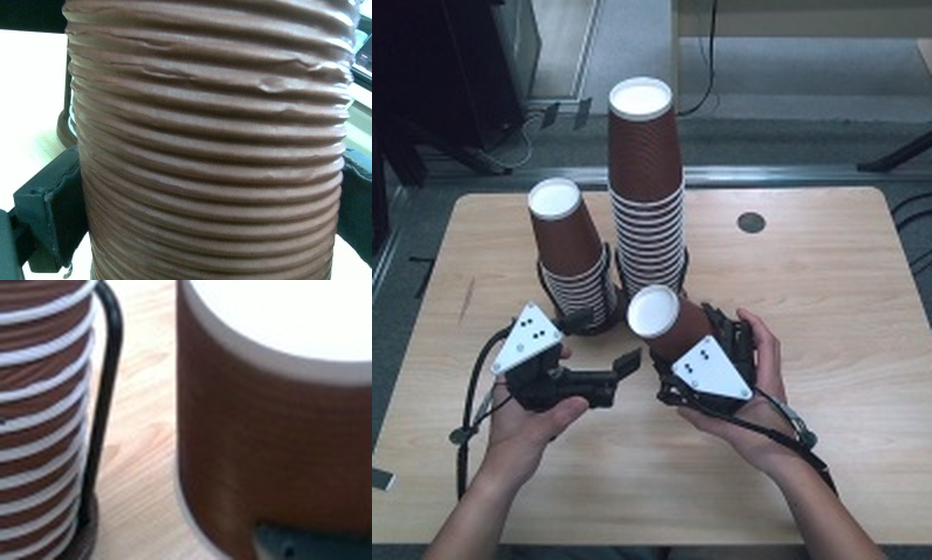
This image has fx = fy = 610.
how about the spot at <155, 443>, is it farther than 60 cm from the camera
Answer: nope
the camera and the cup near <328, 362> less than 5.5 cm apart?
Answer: nope
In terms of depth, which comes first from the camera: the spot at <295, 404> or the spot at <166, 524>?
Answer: the spot at <295, 404>
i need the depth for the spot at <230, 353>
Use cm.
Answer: approximately 12.3 cm
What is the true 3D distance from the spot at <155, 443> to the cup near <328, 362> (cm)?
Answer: approximately 26.0 cm
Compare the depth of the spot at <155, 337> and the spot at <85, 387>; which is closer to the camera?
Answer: the spot at <85, 387>
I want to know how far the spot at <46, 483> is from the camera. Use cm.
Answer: approximately 24.6 cm
